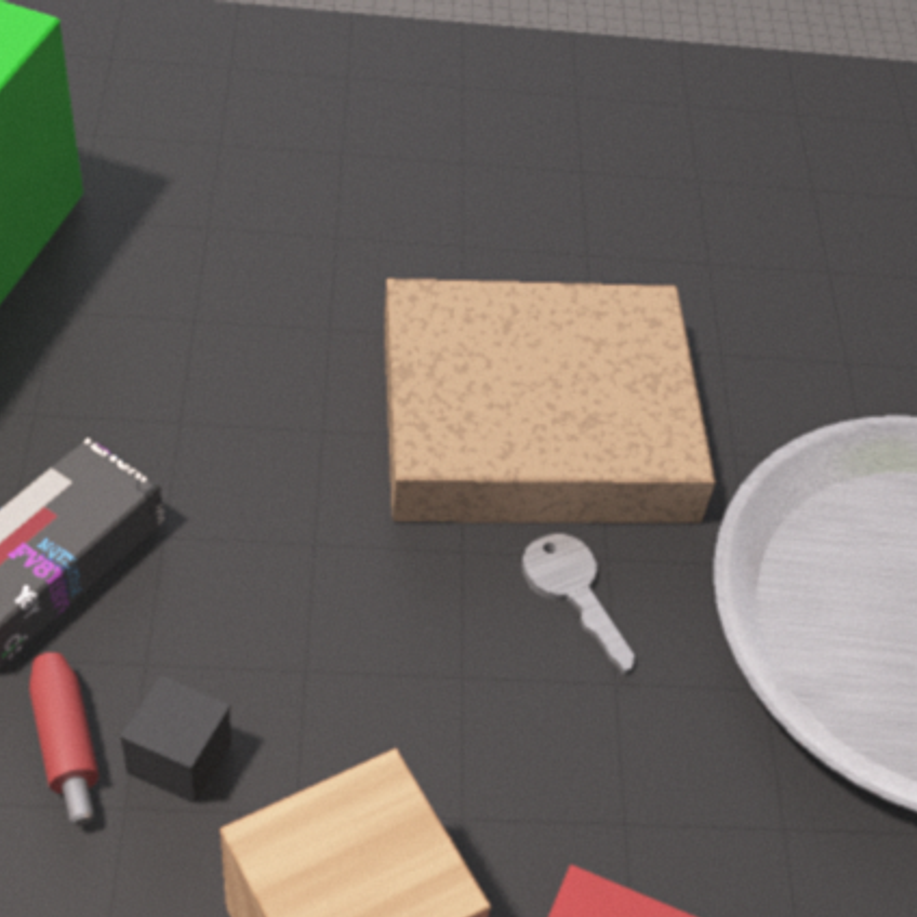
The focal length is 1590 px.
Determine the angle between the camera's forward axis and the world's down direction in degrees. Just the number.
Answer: 39
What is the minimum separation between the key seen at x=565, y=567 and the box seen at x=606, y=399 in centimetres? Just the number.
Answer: 0.6
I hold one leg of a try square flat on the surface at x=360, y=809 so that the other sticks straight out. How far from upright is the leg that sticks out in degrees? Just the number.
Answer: 0
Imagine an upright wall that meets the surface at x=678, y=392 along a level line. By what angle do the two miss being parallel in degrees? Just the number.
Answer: 90
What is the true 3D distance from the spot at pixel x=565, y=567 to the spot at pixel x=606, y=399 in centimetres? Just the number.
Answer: 5.2
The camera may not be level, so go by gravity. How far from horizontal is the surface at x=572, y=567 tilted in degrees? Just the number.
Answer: 0
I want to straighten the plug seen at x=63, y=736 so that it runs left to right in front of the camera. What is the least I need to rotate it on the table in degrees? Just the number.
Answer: 72
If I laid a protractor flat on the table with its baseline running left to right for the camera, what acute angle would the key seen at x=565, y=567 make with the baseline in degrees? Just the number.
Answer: 54
